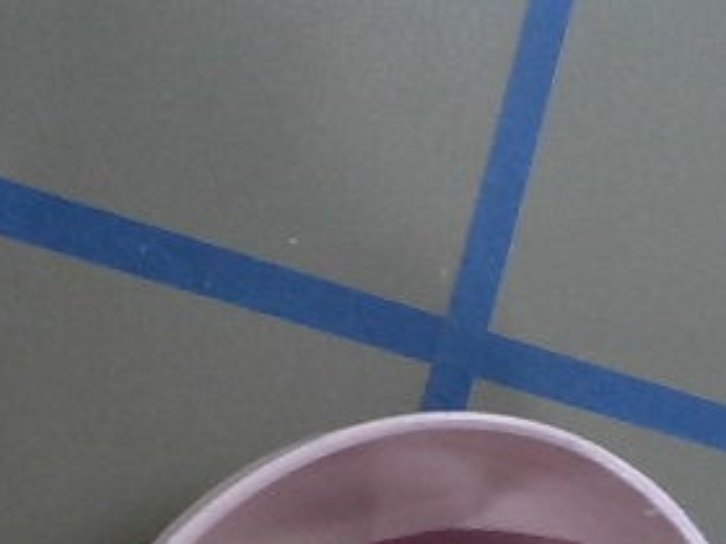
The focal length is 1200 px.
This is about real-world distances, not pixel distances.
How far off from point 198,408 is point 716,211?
122 mm

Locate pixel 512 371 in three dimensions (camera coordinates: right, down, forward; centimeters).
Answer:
(3.1, 2.1, 25.1)

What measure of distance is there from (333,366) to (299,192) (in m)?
0.035

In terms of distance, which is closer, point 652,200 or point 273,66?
point 273,66

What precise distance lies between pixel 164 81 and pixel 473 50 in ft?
0.209

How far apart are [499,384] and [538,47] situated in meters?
0.071

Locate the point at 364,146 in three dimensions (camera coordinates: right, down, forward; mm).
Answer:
(0, -25, 240)

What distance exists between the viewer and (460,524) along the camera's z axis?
0.755 feet

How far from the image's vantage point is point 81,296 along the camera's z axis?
0.224m

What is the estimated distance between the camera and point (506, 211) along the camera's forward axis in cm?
25.0

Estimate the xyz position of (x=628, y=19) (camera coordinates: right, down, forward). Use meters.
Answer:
(0.057, -0.055, 0.258)

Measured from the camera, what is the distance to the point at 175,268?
0.229m

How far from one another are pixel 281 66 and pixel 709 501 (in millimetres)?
134

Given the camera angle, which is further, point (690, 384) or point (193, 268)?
point (690, 384)

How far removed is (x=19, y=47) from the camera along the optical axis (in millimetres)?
220

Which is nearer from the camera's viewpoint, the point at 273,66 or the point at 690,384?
the point at 273,66

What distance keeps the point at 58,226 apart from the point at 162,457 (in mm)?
47

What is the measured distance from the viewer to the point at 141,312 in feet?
0.744

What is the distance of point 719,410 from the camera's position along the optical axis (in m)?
0.266

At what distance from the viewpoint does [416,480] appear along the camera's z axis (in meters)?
0.224

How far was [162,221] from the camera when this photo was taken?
0.228m
